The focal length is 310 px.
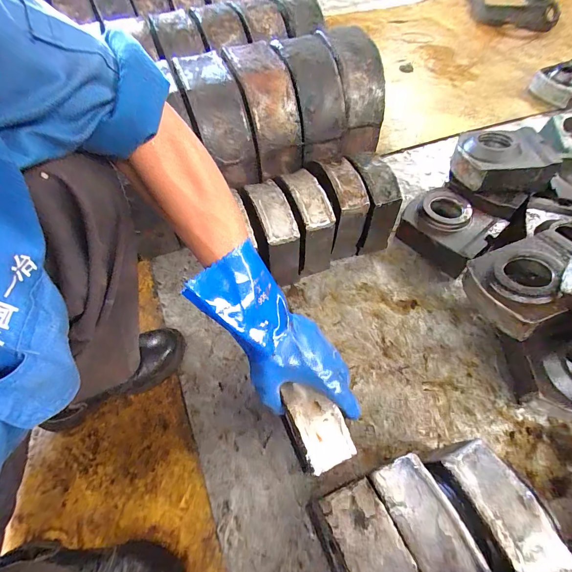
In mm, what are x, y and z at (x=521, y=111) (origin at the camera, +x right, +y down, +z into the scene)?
(806, -599, 1053)

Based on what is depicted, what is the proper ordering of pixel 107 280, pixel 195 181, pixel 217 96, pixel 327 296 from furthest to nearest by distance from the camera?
pixel 327 296
pixel 217 96
pixel 107 280
pixel 195 181

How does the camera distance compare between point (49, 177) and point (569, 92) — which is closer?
point (49, 177)

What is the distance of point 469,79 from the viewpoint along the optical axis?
44.01 inches

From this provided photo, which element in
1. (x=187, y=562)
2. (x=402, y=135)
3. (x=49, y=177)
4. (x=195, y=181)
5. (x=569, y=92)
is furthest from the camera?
(x=569, y=92)

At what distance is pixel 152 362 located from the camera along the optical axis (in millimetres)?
547

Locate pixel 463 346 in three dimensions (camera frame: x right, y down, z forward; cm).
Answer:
(34.7, 11.8, 60.0)

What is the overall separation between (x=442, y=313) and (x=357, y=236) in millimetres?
236

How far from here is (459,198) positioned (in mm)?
697

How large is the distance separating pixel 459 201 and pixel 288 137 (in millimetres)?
411

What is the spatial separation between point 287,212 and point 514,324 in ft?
1.449

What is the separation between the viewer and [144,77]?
0.821 feet

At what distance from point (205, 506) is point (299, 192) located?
0.540 meters

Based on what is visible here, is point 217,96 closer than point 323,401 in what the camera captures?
No

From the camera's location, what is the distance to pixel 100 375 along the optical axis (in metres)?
0.468

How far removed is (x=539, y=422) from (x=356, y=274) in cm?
41.0

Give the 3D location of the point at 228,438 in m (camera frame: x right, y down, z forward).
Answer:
(-0.097, 0.255, 0.516)

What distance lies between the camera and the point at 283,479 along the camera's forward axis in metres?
0.484

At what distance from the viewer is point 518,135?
28.97 inches

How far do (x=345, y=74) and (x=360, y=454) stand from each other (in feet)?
2.255

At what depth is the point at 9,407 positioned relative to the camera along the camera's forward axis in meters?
0.197

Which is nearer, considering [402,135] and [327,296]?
[327,296]

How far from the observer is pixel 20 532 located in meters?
0.468
